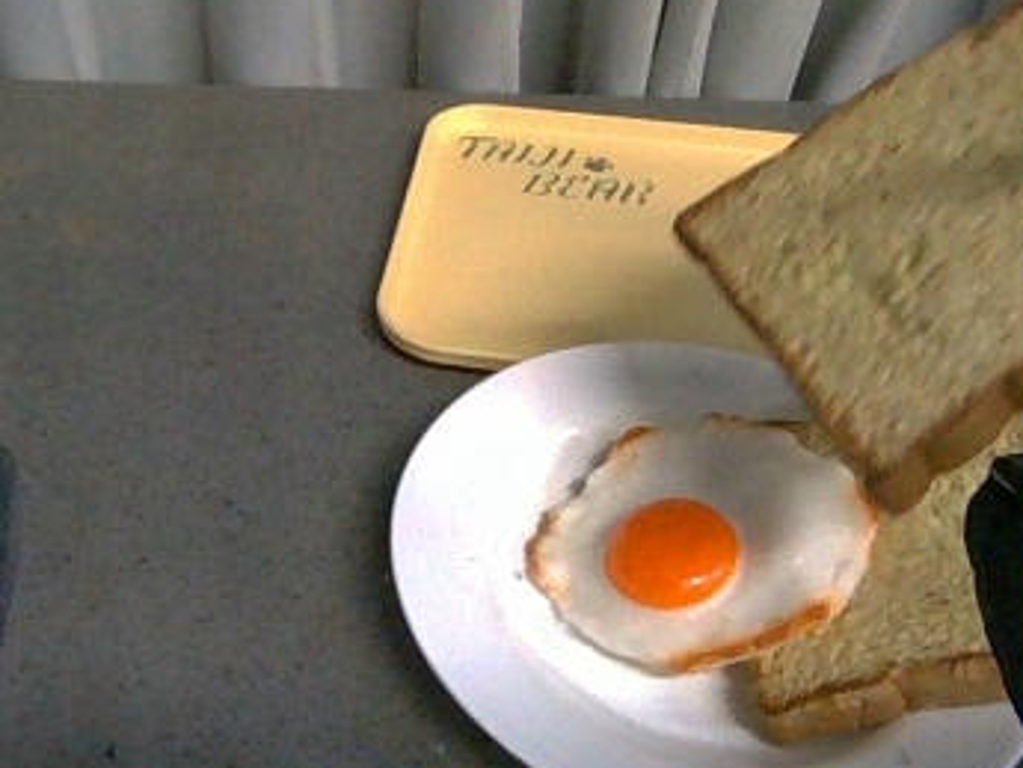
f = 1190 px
Query: To get the fried egg at pixel (713, 538) out of the picture by the shortest sideways route, do I slide it left or right?
Result: right
Query: Which way should the fried egg at pixel (713, 538) slide to get closer to the centre of the photo, left or right?
Result: left
